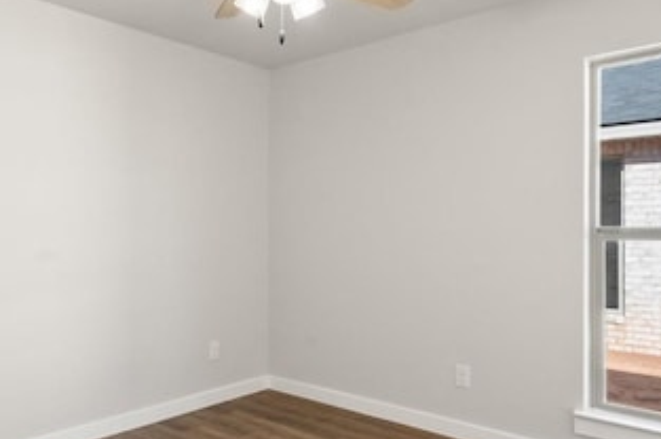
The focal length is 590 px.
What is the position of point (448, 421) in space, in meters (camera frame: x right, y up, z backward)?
(0.67, -1.21, -3.71)

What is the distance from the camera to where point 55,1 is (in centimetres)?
305

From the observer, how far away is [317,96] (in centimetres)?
434

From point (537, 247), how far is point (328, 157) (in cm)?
151

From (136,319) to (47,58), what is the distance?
5.41 feet

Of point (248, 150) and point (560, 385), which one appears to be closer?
point (560, 385)

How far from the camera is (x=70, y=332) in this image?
317 centimetres

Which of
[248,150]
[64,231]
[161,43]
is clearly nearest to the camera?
[64,231]

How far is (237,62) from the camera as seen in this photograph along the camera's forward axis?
4333 mm

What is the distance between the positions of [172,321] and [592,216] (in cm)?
252

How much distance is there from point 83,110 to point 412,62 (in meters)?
2.07

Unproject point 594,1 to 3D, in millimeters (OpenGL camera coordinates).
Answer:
(1284, 1100, -3314)

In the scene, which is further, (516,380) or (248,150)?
(248,150)

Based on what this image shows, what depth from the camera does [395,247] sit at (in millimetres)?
3970

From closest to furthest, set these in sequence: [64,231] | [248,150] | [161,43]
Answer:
[64,231], [161,43], [248,150]

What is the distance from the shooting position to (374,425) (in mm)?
3824

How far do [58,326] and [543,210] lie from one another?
9.02 ft

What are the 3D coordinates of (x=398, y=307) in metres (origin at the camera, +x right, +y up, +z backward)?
(0.40, -0.57, -3.96)

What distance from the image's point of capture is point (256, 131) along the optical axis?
14.8ft

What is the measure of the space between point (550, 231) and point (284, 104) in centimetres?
209

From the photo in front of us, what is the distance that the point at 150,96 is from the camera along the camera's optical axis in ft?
12.1

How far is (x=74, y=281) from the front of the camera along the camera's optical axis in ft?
10.5

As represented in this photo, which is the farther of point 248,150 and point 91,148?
point 248,150
